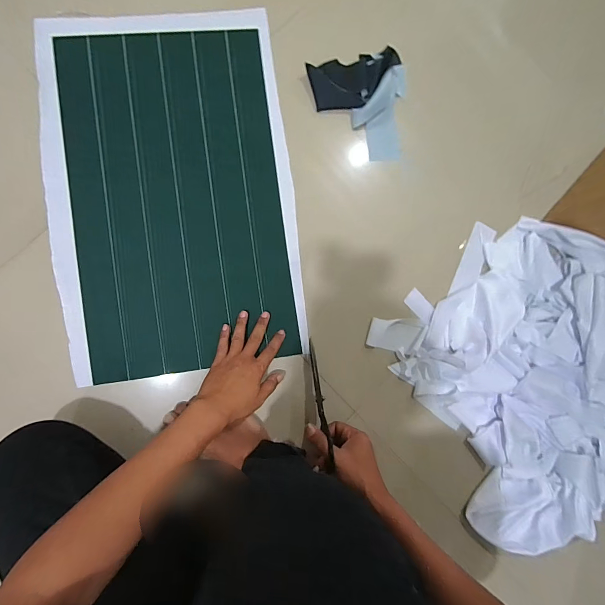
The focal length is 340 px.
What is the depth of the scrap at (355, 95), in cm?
61.4
